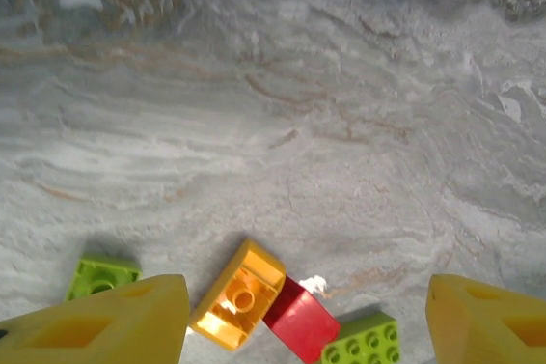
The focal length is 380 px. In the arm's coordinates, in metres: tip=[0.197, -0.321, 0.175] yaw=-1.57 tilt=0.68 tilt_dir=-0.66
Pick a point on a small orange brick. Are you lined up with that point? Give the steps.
Small orange brick: at (239, 296)
Where the gripper would land if lowered straight down: (194, 226)
Gap right in the image ≈ 0.025 m
Gap up in the image ≈ -0.041 m
Image right, in the arm's axes = (cos(yaw), sin(yaw)) = (cos(-1.57), sin(-1.57)) = (0.001, -1.000)
Image up, in the arm's axes = (-sin(yaw), cos(yaw)) = (1.000, 0.001)
Move = gap right × image right + gap up × image up = 0.025 × (0.001, -1.000) + (-0.041) × (1.000, 0.001) = (-0.041, -0.025) m
Target = tip + move = (0.197, -0.321) + (-0.041, -0.025) = (0.156, -0.346) m
Length of the move = √((-0.041)² + (-0.025)²) = 0.048 m
Lined up (within 0.02 m)? 0.048 ≥ 0.02, so no
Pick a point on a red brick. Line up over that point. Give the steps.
Red brick: at (299, 319)
Where the gripper would land if lowered straight down: (194, 226)
Gap right in the image ≈ 0.058 m
Gap up in the image ≈ -0.056 m
Image right, in the arm's axes = (cos(yaw), sin(yaw)) = (cos(-1.57), sin(-1.57)) = (0.001, -1.000)
Image up, in the arm's axes = (-sin(yaw), cos(yaw)) = (1.000, 0.001)
Move = gap right × image right + gap up × image up = 0.058 × (0.001, -1.000) + (-0.056) × (1.000, 0.001) = (-0.056, -0.058) m
Target = tip + move = (0.197, -0.321) + (-0.056, -0.058) = (0.141, -0.379) m
Length of the move = √((-0.056)² + (-0.058)²) = 0.081 m
Lined up before the move (within 0.02 m)? 0.081 ≥ 0.02, so no
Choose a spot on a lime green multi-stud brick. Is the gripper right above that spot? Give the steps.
Lime green multi-stud brick: at (360, 360)
Where the gripper would land if lowered straight down: (194, 226)
Gap right in the image ≈ 0.111 m
Gap up in the image ≈ -0.096 m
Image right, in the arm's axes = (cos(yaw), sin(yaw)) = (cos(-1.57), sin(-1.57)) = (0.001, -1.000)
Image up, in the arm's axes = (-sin(yaw), cos(yaw)) = (1.000, 0.001)
Move = gap right × image right + gap up × image up = 0.111 × (0.001, -1.000) + (-0.096) × (1.000, 0.001) = (-0.096, -0.111) m
Target = tip + move = (0.197, -0.321) + (-0.096, -0.111) = (0.101, -0.432) m
Length of the move = √((-0.096)² + (-0.111)²) = 0.147 m
Lined up (within 0.02 m)? 0.147 ≥ 0.02, so no
